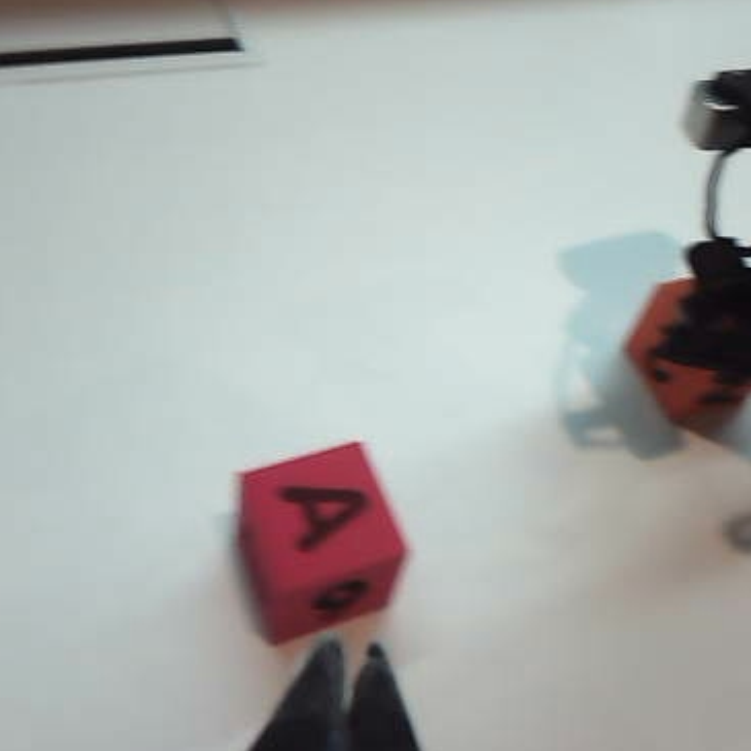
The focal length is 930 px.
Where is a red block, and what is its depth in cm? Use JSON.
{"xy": [317, 529], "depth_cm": 34.6}
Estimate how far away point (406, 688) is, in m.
0.37
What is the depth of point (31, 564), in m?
0.37
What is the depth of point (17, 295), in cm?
44.6
